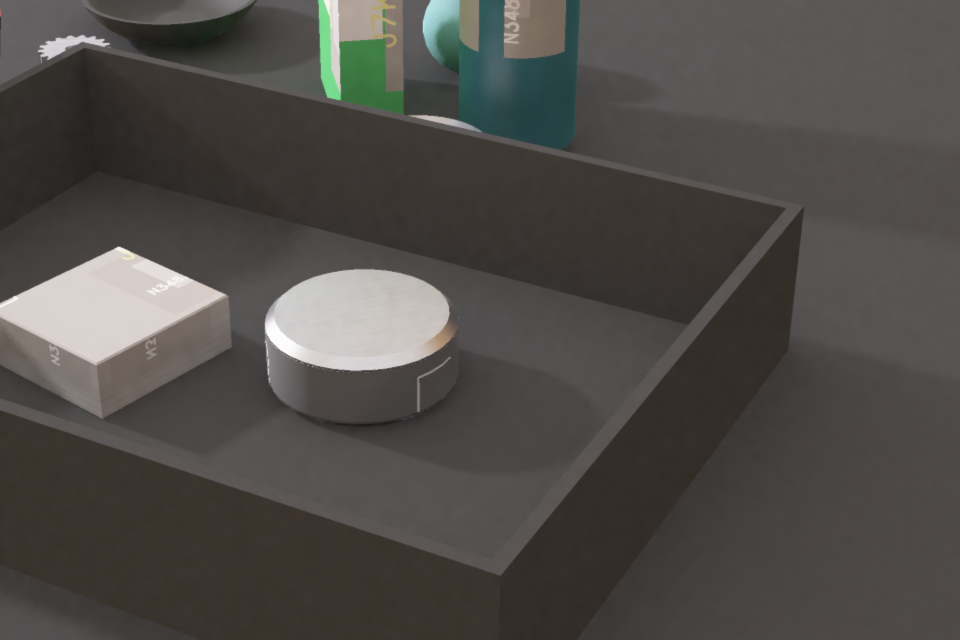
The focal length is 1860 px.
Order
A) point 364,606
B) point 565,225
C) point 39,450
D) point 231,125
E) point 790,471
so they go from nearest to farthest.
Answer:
point 364,606 → point 39,450 → point 790,471 → point 565,225 → point 231,125

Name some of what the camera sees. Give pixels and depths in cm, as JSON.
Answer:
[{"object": "box", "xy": [112, 330], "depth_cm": 81.2}]

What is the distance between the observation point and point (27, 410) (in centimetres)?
67.7

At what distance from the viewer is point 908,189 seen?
39.88 inches

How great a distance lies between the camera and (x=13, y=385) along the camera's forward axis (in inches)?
32.50

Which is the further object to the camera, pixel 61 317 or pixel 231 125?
pixel 231 125

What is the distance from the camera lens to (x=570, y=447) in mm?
788

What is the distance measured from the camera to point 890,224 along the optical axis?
97.7cm

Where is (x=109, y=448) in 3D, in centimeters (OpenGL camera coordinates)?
(-13.1, -4.6, -65.8)

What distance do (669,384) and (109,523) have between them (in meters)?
0.216

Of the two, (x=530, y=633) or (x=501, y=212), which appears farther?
(x=501, y=212)

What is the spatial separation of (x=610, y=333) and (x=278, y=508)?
0.912ft

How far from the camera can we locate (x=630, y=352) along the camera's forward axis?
33.70 inches

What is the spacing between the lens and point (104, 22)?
1.154 metres

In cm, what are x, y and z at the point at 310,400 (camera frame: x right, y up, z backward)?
(-7.3, -3.4, -79.5)

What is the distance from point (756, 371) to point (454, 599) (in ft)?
0.848

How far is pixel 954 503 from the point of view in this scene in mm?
762

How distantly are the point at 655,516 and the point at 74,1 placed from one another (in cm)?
67.6
